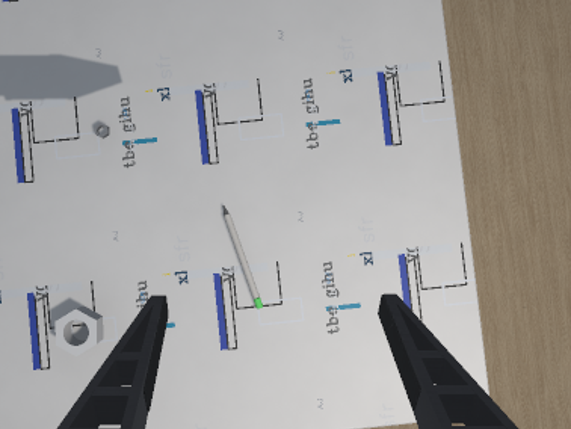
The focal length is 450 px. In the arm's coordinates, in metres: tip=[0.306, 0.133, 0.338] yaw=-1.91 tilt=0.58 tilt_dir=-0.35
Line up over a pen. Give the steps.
Pen: pixel (242, 259)
Going straight down, the gripper lands at: (252, 257)
Error right in the image ~ -0.009 m
Error up in the image ~ 0.000 m
Image right, in the arm's axes = (cos(yaw), sin(yaw)) = (cos(-1.91), sin(-1.91)) = (-0.333, -0.943)
Image up, in the arm's axes = (-sin(yaw), cos(yaw)) = (0.943, -0.333)
Move = error right * image right + error up * image up = -0.009 * (-0.333, -0.943) + 0.000 * (0.943, -0.333) = (0.003, 0.008) m
New position = tip + move = (0.306, 0.133) + (0.003, 0.008) = (0.309, 0.141) m
Length of the move = sqrt(0.003**2 + 0.008**2) = 0.009 m
Lined up to begin with (within 0.02 m)? 0.009 < 0.02, so yes
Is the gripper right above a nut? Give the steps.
Nut: pixel (67, 333)
Going straight down, the gripper lands at: (252, 257)
Error right in the image ~ -0.177 m
Error up in the image ~ -0.071 m
Image right, in the arm's axes = (cos(yaw), sin(yaw)) = (cos(-1.91), sin(-1.91)) = (-0.333, -0.943)
Image up, in the arm's axes = (-sin(yaw), cos(yaw)) = (0.943, -0.333)
Move = error right * image right + error up * image up = -0.177 * (-0.333, -0.943) + (-0.071) * (0.943, -0.333) = (-0.008, 0.191) m
New position = tip + move = (0.306, 0.133) + (-0.008, 0.191) = (0.298, 0.324) m
Length of the move = sqrt((-0.008)**2 + 0.191**2) = 0.191 m
Lined up (within 0.02 m)? 0.191 >= 0.02, so no
